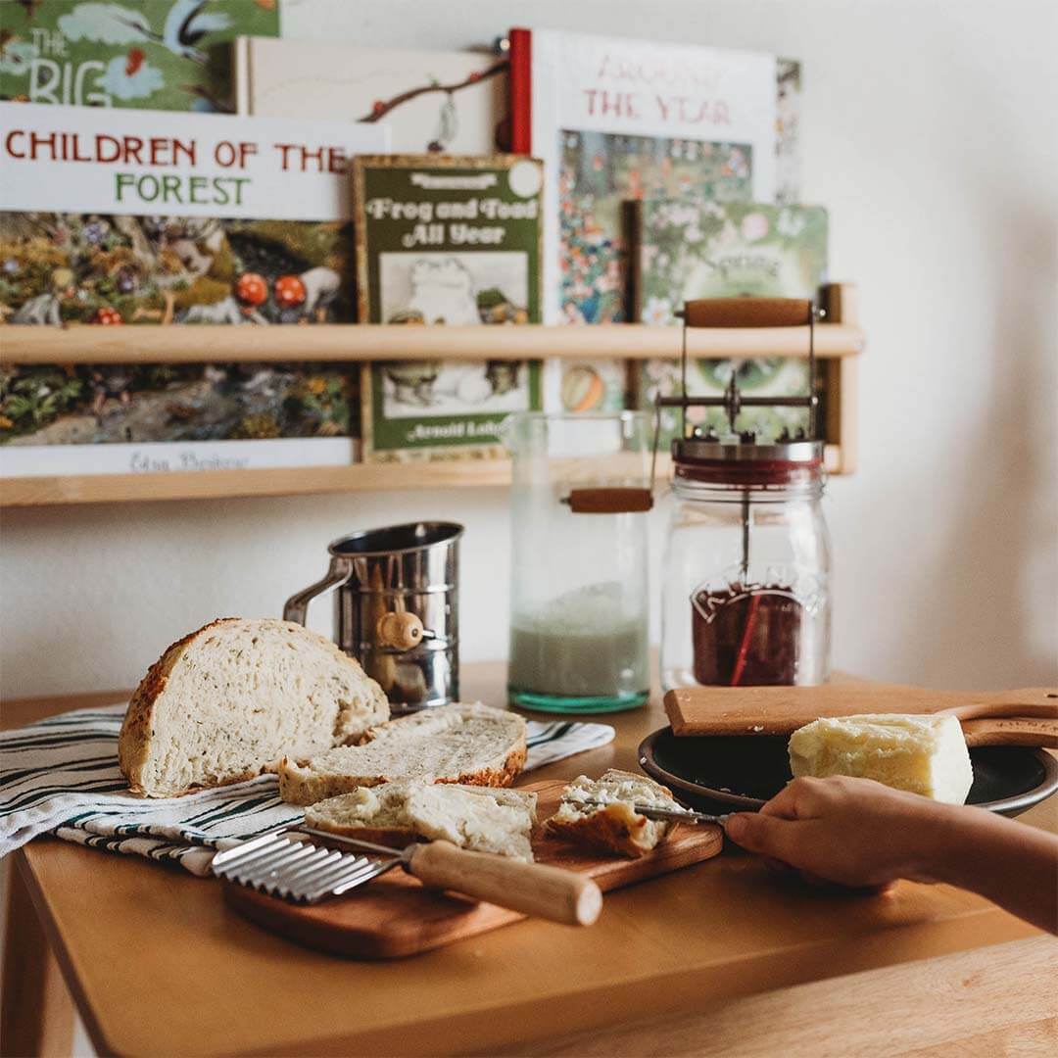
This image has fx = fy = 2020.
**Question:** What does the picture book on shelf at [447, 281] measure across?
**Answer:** I'd estimate 0.13 meters.

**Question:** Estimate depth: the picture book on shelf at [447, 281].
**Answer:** Around 1.42 meters.

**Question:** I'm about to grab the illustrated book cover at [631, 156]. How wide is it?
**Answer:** It measures about 0.20 meters.

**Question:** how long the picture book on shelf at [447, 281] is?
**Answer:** Around 0.21 meters, longest side.

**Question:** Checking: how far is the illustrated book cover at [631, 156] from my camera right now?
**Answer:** The depth is 1.48 meters.

